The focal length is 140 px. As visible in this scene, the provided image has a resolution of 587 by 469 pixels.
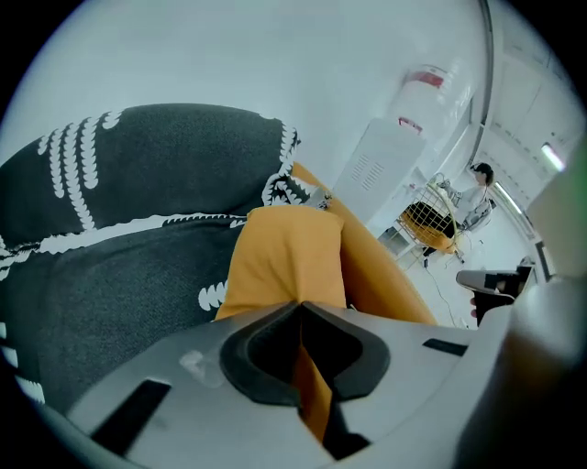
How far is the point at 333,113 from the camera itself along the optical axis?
1.276 ft

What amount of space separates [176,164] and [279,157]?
0.261 metres

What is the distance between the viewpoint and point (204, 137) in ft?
0.788

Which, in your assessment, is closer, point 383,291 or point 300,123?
point 383,291

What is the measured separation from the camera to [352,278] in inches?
10.01

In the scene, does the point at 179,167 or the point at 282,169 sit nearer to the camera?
the point at 179,167

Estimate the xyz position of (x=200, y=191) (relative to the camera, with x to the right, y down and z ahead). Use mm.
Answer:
(-243, -107, 297)

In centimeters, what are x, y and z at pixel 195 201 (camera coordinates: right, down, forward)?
(-25.9, -8.5, 30.2)

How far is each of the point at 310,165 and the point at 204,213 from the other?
432 millimetres

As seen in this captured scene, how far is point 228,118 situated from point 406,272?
1.775 meters

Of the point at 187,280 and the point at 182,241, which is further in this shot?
the point at 182,241

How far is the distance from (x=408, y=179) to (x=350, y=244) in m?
0.417

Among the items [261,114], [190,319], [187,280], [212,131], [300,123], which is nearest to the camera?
[190,319]

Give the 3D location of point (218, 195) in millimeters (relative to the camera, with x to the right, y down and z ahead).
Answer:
(-206, -102, 328)

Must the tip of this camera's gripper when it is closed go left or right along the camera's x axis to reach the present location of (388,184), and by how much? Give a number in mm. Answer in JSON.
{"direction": "right", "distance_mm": 342}

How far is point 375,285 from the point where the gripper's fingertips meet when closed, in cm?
17.5

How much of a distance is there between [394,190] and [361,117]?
33.3cm

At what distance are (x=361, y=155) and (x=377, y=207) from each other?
0.248 meters

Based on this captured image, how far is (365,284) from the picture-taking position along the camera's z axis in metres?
0.233

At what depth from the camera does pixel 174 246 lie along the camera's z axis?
25.0cm

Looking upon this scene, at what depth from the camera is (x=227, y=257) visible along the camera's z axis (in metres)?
0.285

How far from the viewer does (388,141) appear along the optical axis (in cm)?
42.2

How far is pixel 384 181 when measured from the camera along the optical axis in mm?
469

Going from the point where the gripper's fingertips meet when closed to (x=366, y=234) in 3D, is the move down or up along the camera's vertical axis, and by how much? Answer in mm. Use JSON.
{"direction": "up", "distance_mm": 52}

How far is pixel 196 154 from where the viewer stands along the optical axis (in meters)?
0.249

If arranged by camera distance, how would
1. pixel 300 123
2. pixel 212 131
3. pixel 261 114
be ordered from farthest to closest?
pixel 300 123 → pixel 261 114 → pixel 212 131

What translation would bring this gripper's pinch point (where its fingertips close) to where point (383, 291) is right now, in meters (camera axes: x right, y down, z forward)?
(0.142, 0.047, 0.097)
